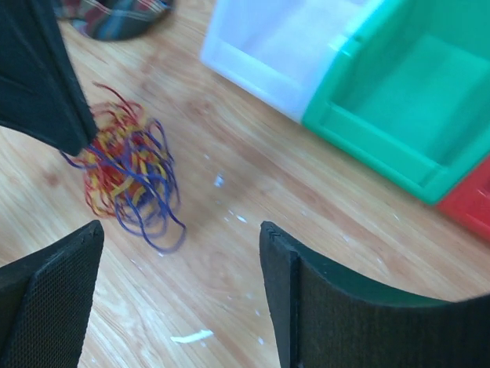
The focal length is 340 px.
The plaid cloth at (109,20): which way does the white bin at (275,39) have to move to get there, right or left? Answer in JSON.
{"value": "left"}

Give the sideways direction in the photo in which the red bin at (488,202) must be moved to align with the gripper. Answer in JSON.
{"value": "left"}

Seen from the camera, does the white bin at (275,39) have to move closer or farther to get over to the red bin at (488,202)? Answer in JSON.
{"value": "closer"}

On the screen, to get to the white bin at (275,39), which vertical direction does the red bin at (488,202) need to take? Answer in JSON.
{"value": "up"}

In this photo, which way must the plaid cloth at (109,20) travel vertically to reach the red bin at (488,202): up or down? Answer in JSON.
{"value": "down"}

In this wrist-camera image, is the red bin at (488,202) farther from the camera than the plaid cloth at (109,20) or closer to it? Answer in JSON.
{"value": "closer"}

